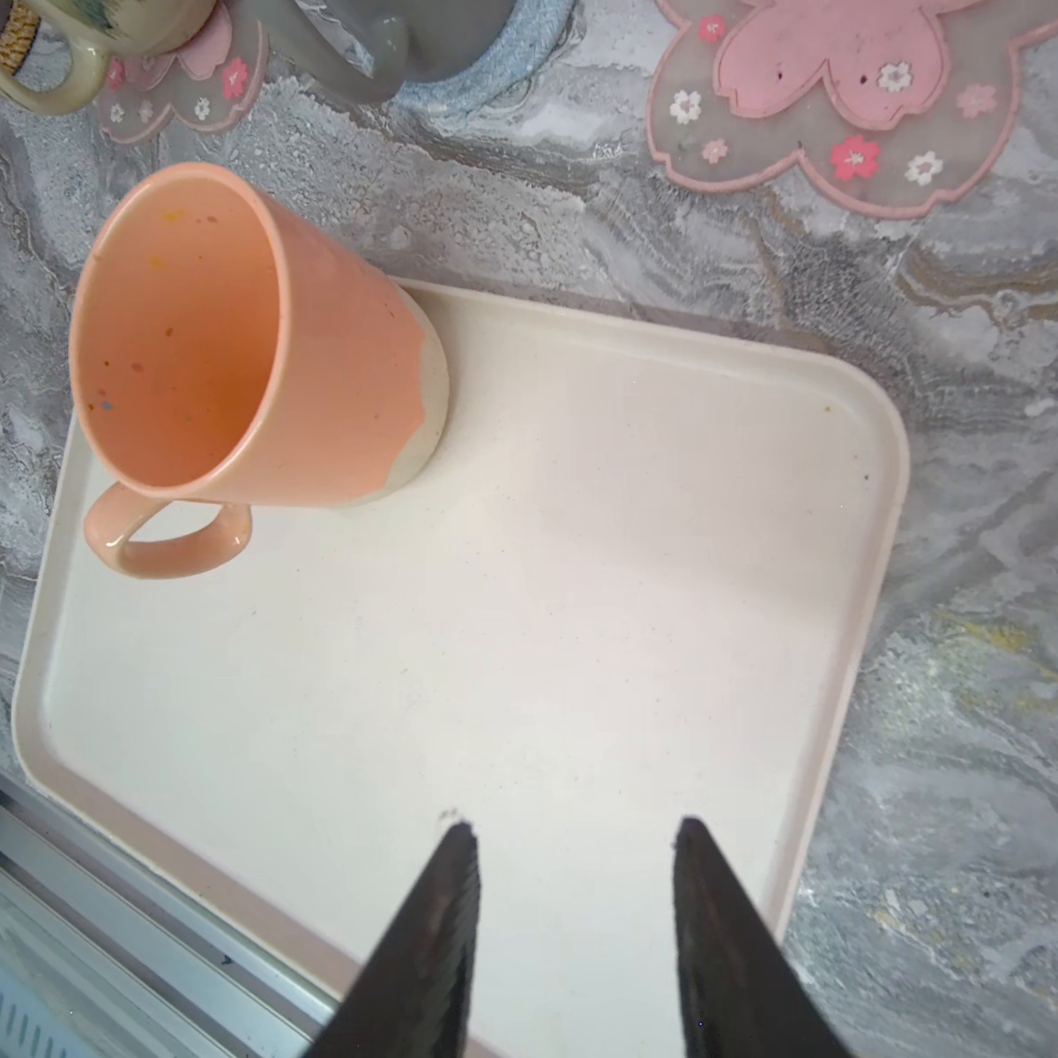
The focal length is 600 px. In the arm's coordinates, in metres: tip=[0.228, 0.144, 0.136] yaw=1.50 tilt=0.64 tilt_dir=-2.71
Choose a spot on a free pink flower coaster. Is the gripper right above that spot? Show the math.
Free pink flower coaster: pixel (869, 93)
Where the gripper would land: (682, 696)
Error right in the image ≈ 0.066 m
Error up in the image ≈ 0.191 m
Image right, in the arm's axes = (cos(yaw), sin(yaw)) = (cos(1.50), sin(1.50)) = (0.071, 0.997)
Image up, in the arm's axes = (-sin(yaw), cos(yaw)) = (-0.997, 0.071)
Move = error right * image right + error up * image up = 0.066 * (0.071, 0.997) + 0.191 * (-0.997, 0.071) = (-0.186, 0.079) m
Goal = tip + move = (0.228, 0.144) + (-0.186, 0.079) = (0.042, 0.223) m
Distance to move = sqrt((-0.186)^2 + 0.079^2) = 0.202 m
Lined up (within 0.02 m)? 0.202 >= 0.02, so no
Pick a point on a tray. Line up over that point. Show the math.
Tray: pixel (552, 648)
Where the gripper would land: (682, 696)
Error right in the image ≈ -0.050 m
Error up in the image ≈ 0.014 m
Image right, in the arm's axes = (cos(yaw), sin(yaw)) = (cos(1.50), sin(1.50)) = (0.071, 0.997)
Image up, in the arm's axes = (-sin(yaw), cos(yaw)) = (-0.997, 0.071)
Move = error right * image right + error up * image up = -0.050 * (0.071, 0.997) + 0.014 * (-0.997, 0.071) = (-0.018, -0.049) m
Goal = tip + move = (0.228, 0.144) + (-0.018, -0.049) = (0.210, 0.095) m
Distance to move = sqrt((-0.018)^2 + (-0.049)^2) = 0.052 m
Already lined up (within 0.02 m)? 0.052 >= 0.02, so no
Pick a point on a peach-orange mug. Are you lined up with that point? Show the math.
Peach-orange mug: pixel (211, 391)
Where the gripper would land: (682, 696)
Error right in the image ≈ -0.167 m
Error up in the image ≈ 0.105 m
Image right, in the arm's axes = (cos(yaw), sin(yaw)) = (cos(1.50), sin(1.50)) = (0.071, 0.997)
Image up, in the arm's axes = (-sin(yaw), cos(yaw)) = (-0.997, 0.071)
Move = error right * image right + error up * image up = -0.167 * (0.071, 0.997) + 0.105 * (-0.997, 0.071) = (-0.117, -0.159) m
Goal = tip + move = (0.228, 0.144) + (-0.117, -0.159) = (0.111, -0.015) m
Distance to move = sqrt((-0.117)^2 + (-0.159)^2) = 0.197 m
Lined up (within 0.02 m)? 0.197 >= 0.02, so no
